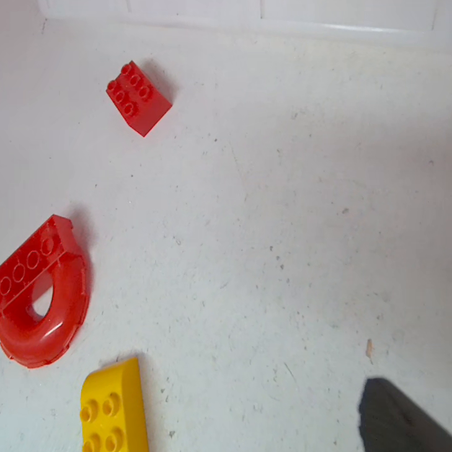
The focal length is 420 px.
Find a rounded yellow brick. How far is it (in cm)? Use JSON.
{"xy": [113, 426], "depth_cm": 23.1}
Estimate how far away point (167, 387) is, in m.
0.243
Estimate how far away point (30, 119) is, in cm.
42.9
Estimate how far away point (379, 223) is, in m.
0.209
